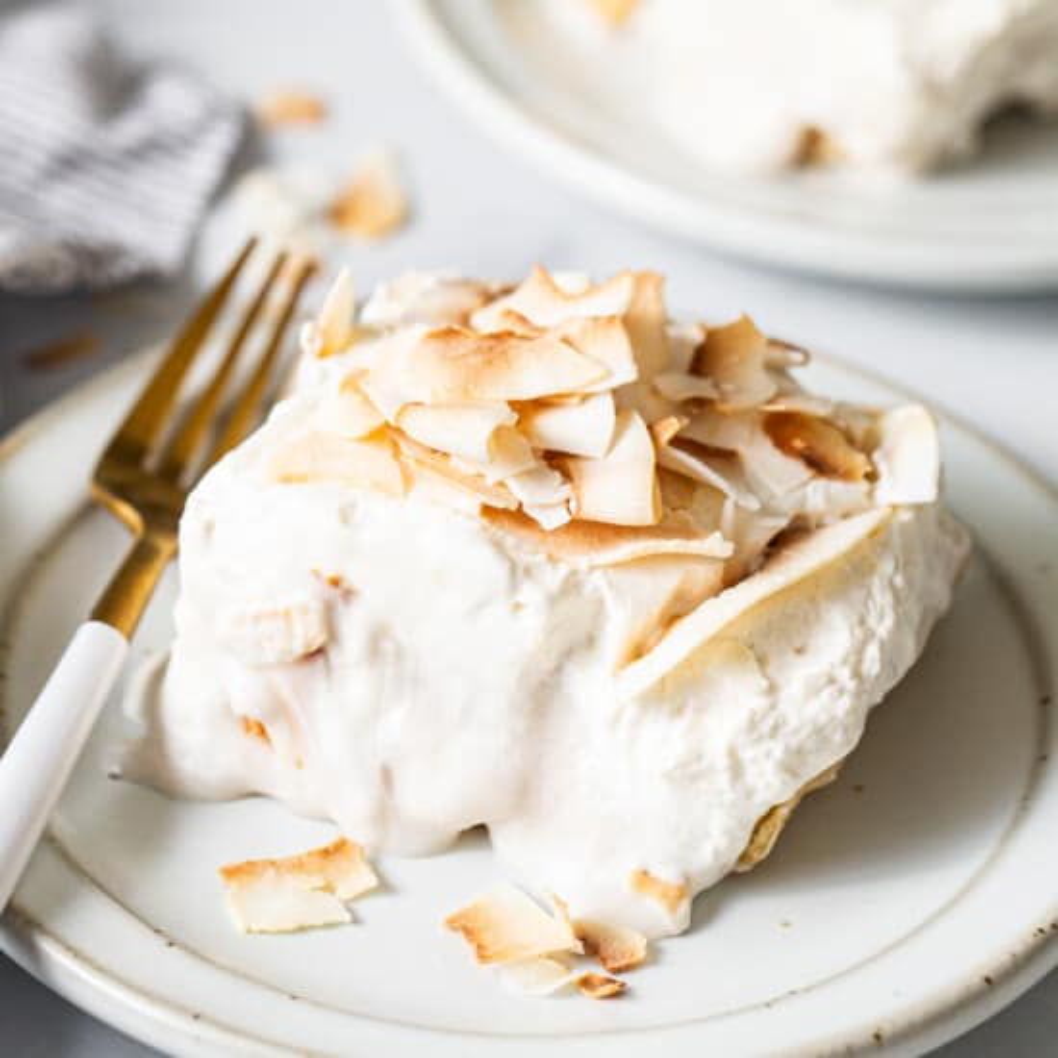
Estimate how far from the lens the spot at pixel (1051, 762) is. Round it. roughly 36 centimetres
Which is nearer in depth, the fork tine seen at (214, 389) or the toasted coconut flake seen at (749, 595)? the toasted coconut flake
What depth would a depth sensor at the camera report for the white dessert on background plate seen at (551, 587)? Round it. roughly 34 centimetres
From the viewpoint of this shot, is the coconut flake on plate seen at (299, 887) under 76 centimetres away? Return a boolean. true
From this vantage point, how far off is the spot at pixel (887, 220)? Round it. roughly 50 centimetres
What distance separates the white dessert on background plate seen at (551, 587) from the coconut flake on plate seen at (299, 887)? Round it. roughly 5 centimetres
